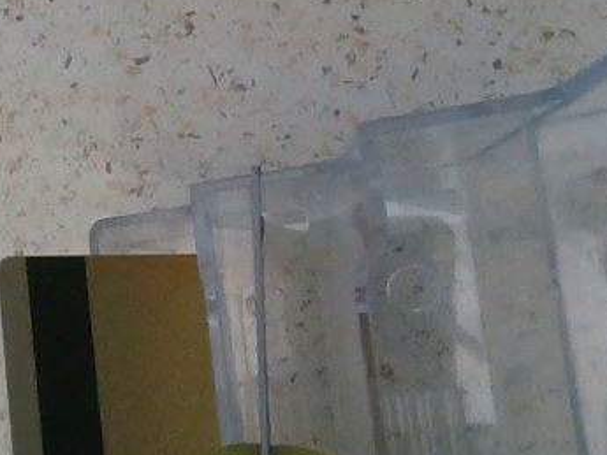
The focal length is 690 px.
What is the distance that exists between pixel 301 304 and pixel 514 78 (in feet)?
0.220

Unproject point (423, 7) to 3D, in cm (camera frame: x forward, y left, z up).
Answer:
(15.4, -2.6, 4.9)

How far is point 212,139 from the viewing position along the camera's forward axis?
0.509 ft

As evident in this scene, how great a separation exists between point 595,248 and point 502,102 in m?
0.036

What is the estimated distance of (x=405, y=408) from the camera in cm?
14.7

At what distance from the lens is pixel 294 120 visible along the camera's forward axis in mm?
154

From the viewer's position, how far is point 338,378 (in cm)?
14.8

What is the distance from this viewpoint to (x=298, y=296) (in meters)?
0.150

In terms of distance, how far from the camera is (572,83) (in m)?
0.150

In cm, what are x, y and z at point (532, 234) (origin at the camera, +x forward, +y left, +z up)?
(14.7, -4.7, -0.1)

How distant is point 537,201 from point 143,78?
0.299 ft

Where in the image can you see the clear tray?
(535, 288)

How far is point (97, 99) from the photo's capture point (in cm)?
15.8

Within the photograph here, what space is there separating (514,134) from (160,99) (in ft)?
0.258

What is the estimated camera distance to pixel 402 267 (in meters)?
0.149

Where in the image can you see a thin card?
[263,324]
